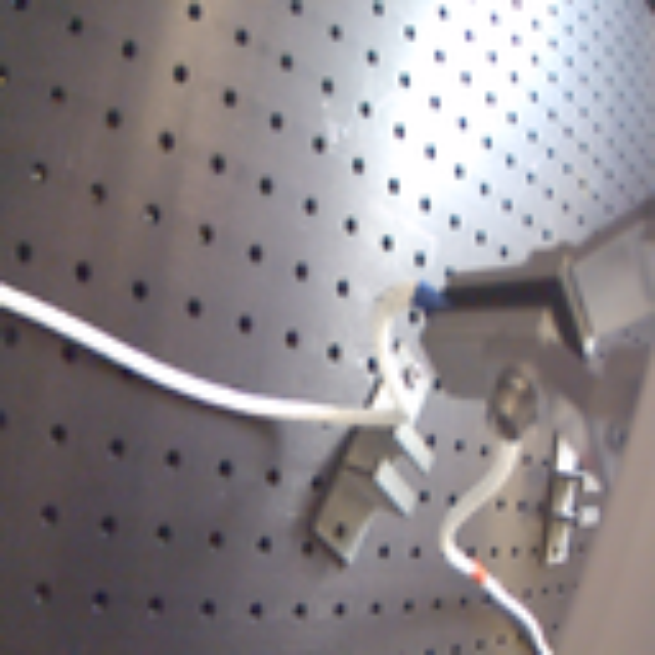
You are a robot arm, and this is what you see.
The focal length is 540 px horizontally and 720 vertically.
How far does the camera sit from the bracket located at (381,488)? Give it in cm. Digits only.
25.0
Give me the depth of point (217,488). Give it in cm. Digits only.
23.1
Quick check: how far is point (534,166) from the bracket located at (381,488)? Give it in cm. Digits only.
22.4
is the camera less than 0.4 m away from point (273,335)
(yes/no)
yes
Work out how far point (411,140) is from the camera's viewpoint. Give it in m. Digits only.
0.296
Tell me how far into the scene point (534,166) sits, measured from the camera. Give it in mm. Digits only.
366
